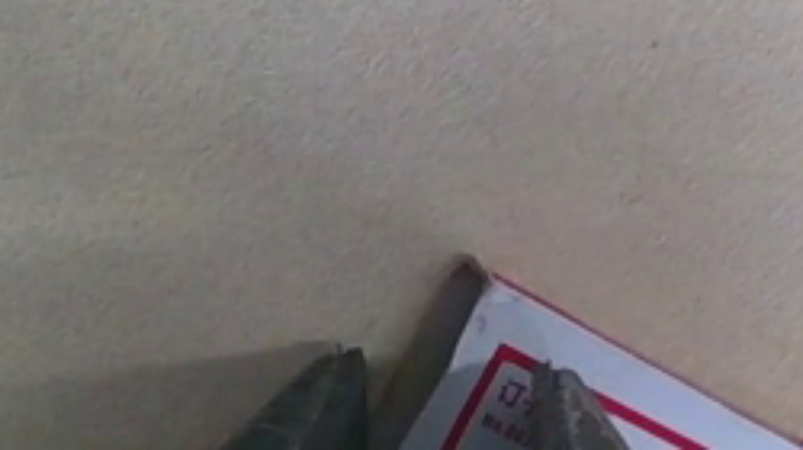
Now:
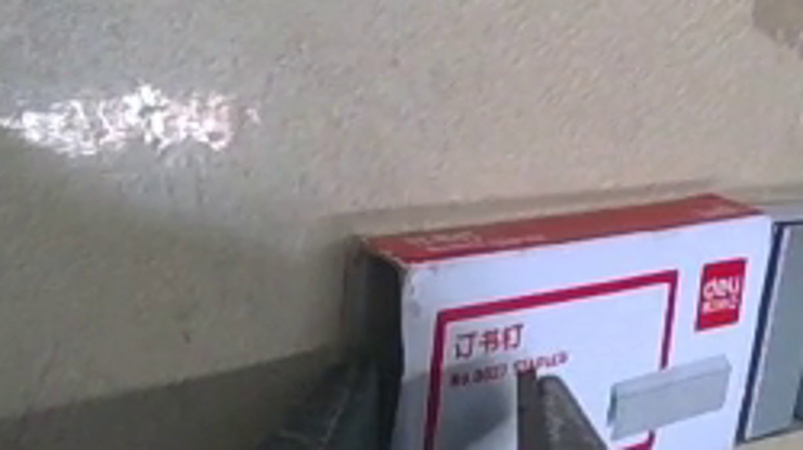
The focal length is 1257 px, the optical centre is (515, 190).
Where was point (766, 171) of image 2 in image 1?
out of view
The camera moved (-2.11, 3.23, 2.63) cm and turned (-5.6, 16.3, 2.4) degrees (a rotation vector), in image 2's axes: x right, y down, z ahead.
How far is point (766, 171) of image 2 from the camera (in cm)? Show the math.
Match in image 1: out of view, so can't triangulate
Depth by eye ≈ 19.9 cm
